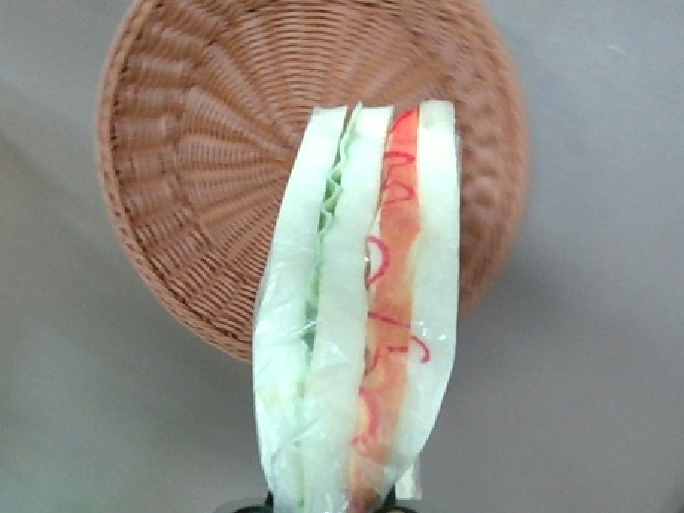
[request] Find which of the sandwich at 361,322 and the round reddish-brown wicker basket at 218,117 lies farther from the camera. Reply in plain English.
[reply] Looks like the round reddish-brown wicker basket.
[request] Which sits in front relative to the camera, the surface at 18,497 or the surface at 678,94? Reply in plain English.
[reply] Should be the surface at 678,94.
[request] Farther one, the surface at 233,112 or the surface at 677,155? Reply in plain English.
[reply] The surface at 233,112 is the farther one.
[request] Quick one: depth of the surface at 403,120? I need it in inches. A rough figure will do. Reply in plain English.
[reply] The depth is 7 inches.
[request] Give the 3D distance separating the surface at 677,155 and the round reddish-brown wicker basket at 218,117. I need it in inches. A rough figure will do. Reply in plain English.
[reply] I'd say 13 inches.
[request] At what distance from the camera does the surface at 36,112 appear? I need it in inches. A rough figure will do. Reply in plain English.
[reply] It's about 19 inches away.
[request] From where this photo was taken, how far away is the surface at 379,369? I need it in inches. A rough figure will do. Reply in plain English.
[reply] Its depth is about 5 inches.
